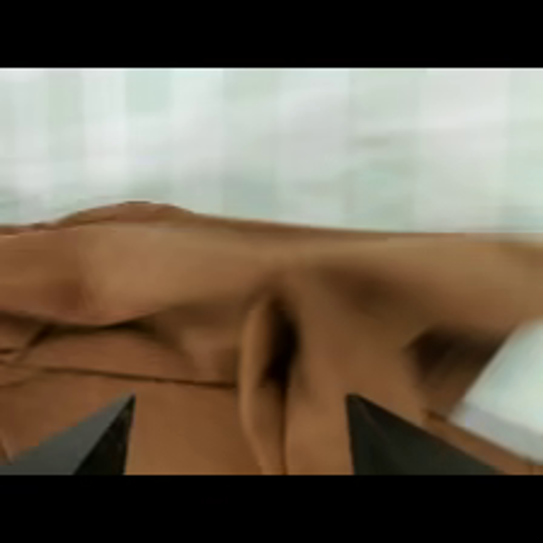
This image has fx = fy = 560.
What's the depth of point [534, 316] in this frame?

About 24.1 cm from the camera.

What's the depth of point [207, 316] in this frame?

About 31.2 cm from the camera.

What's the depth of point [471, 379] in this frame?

About 27.1 cm from the camera.

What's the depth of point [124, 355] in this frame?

About 34.5 cm from the camera.

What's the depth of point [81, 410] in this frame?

About 36.2 cm from the camera.

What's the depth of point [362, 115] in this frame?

About 29.4 cm from the camera.

